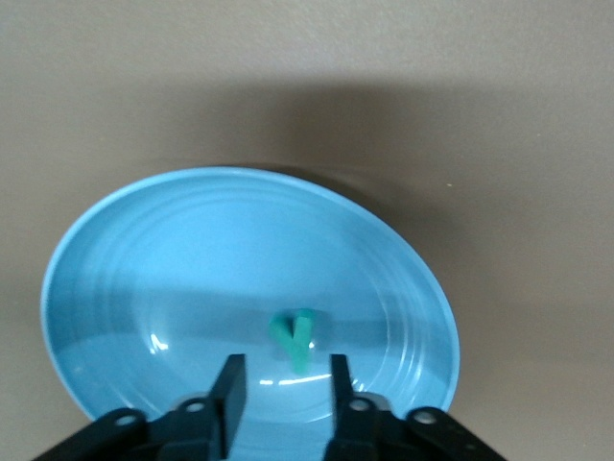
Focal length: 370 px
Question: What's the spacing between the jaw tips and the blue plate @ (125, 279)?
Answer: 9.0 centimetres

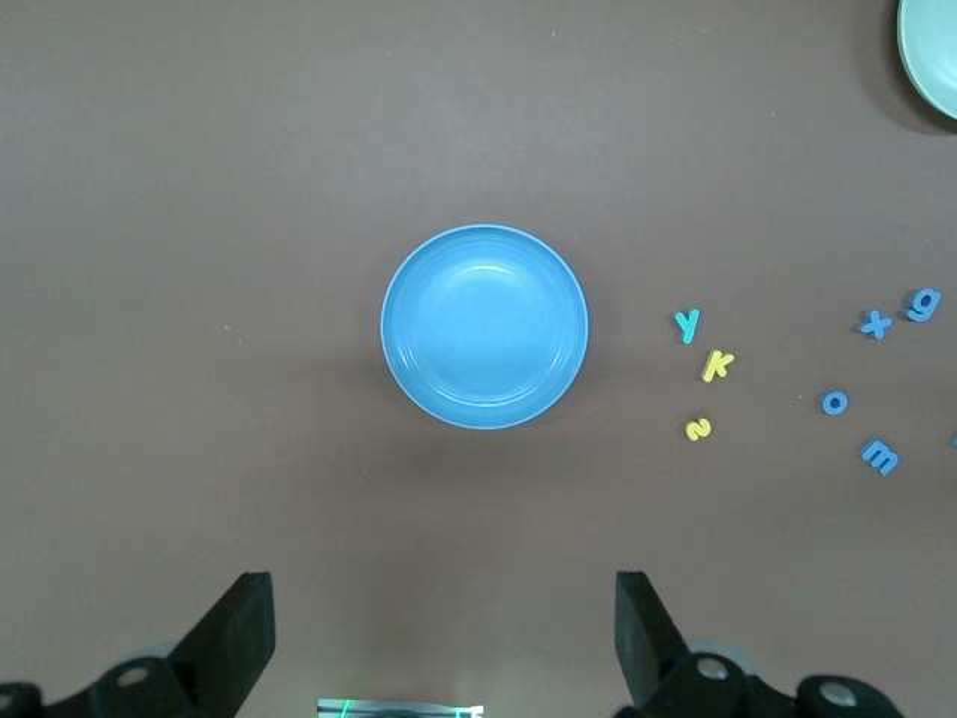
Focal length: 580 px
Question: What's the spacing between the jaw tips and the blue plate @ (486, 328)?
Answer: 41.7 centimetres

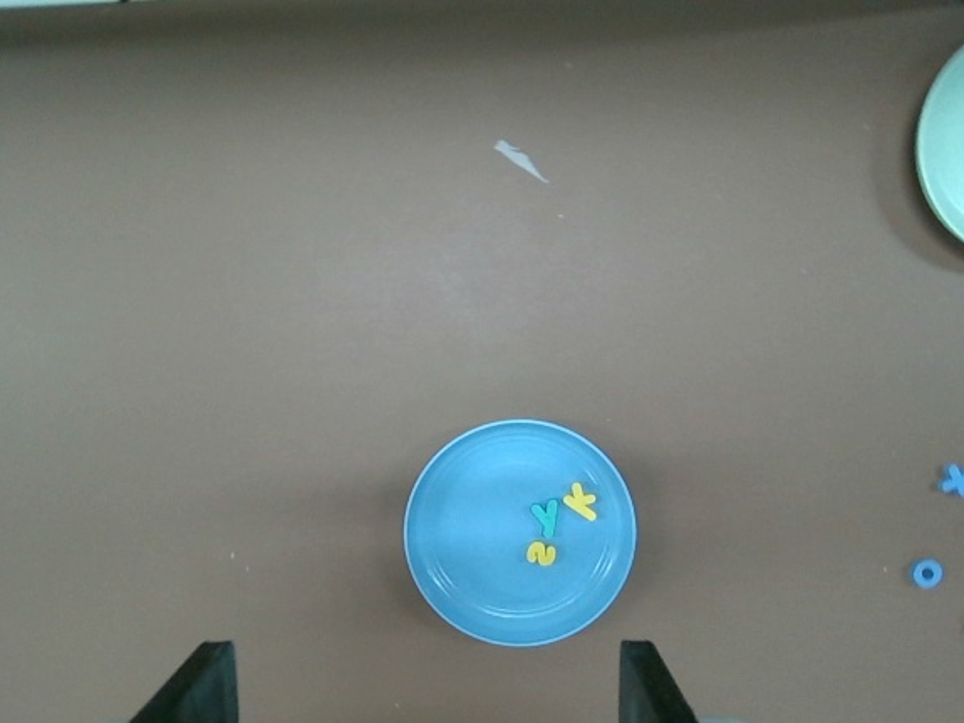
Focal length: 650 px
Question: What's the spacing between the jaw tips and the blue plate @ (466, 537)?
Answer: 40.9 centimetres

